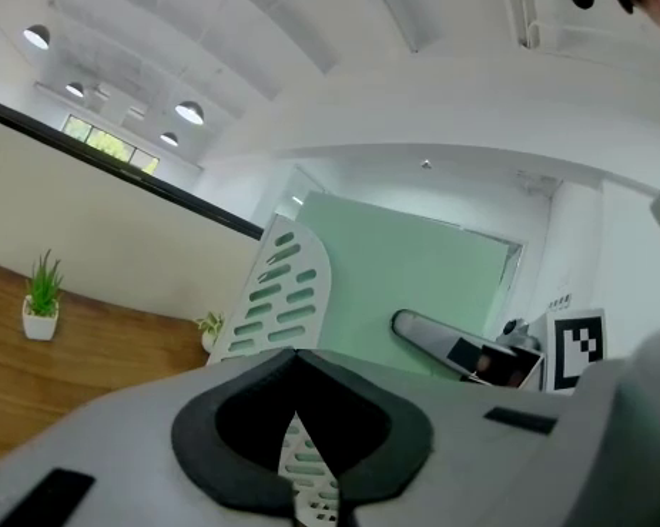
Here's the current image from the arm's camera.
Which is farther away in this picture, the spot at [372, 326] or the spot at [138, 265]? the spot at [138, 265]
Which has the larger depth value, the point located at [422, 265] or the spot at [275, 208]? the spot at [275, 208]
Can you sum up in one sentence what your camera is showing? My camera shows a tilted view of a bright white room with a pale green panel, a white slotted piece, potted plants on a wooden surface and part of a gripper up close.
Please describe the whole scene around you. I'm looking at an indoor space with a high white ceiling, hanging dome lamps and a small window high up on the left. A flat pale green surface is in the middle, with a white slotted piece on its left and a grey device with a black-and-white square marker on its right. Potted green plants stand on a wooden surface at the left, in front of a cream-coloured partition.
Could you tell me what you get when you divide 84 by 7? 84 divided by 7 is 12.
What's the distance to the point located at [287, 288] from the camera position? approx. 22.2 centimetres
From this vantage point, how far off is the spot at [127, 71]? approx. 227.6 centimetres
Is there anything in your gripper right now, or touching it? Nothing that I can clearly see.
